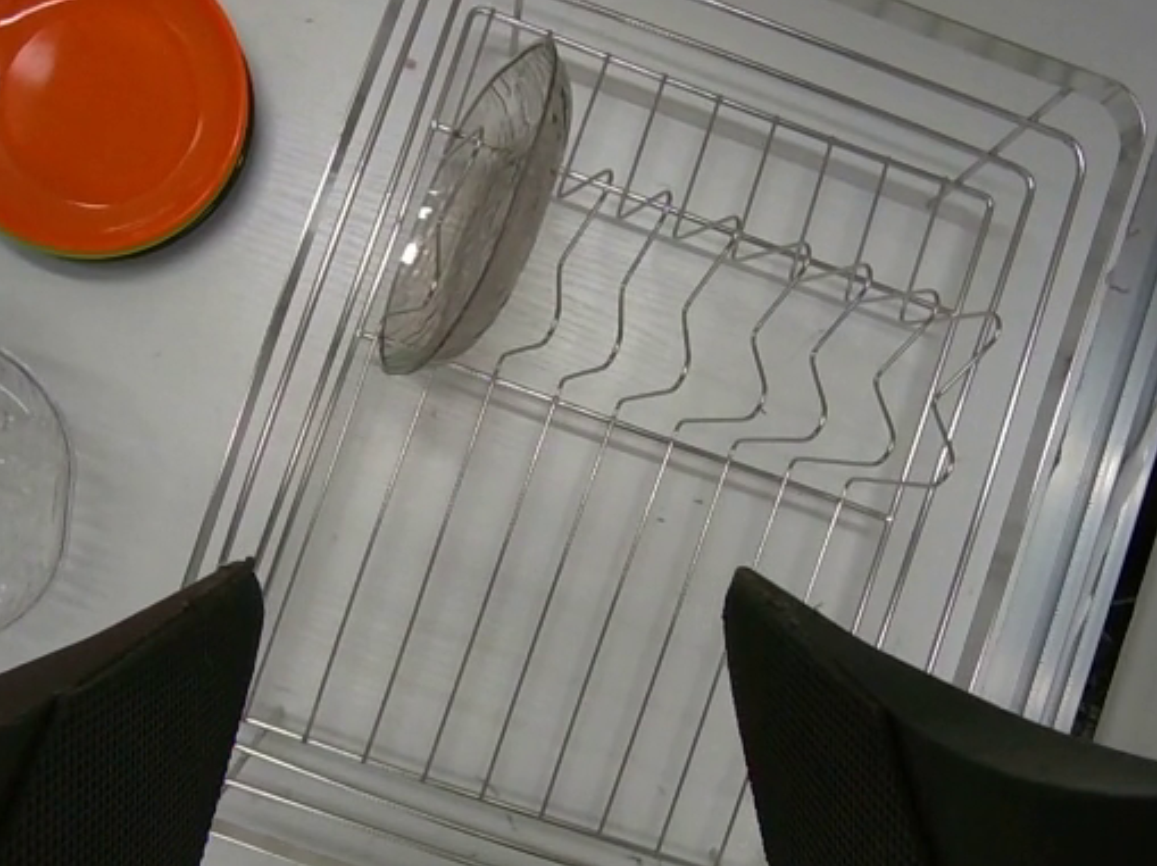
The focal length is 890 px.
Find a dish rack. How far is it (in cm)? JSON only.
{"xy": [783, 346], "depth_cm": 46.3}
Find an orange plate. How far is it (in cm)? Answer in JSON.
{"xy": [85, 85], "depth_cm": 43.4}
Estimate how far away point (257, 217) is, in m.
0.451
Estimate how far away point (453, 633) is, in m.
0.455
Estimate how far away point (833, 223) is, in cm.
46.5
